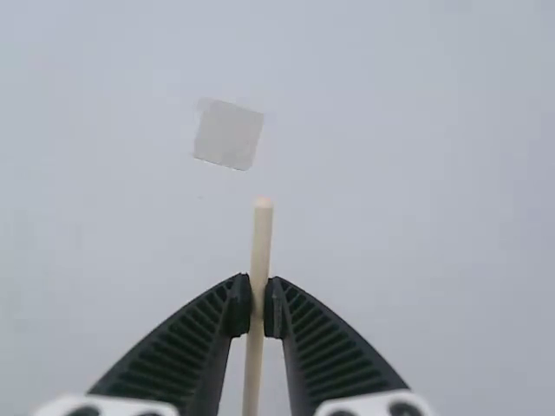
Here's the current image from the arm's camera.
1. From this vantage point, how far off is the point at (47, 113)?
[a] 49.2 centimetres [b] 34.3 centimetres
b
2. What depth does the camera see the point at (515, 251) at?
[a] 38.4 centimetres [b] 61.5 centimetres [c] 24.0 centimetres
a
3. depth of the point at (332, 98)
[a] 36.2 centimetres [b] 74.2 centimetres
a
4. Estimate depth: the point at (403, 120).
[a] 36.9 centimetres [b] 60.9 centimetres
a
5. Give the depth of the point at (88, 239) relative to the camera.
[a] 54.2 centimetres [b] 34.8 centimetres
b
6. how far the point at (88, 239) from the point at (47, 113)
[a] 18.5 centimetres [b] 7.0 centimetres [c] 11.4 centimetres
c
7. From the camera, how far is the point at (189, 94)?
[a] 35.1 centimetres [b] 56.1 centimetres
a
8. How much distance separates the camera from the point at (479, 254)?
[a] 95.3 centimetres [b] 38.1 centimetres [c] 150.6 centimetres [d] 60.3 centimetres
b
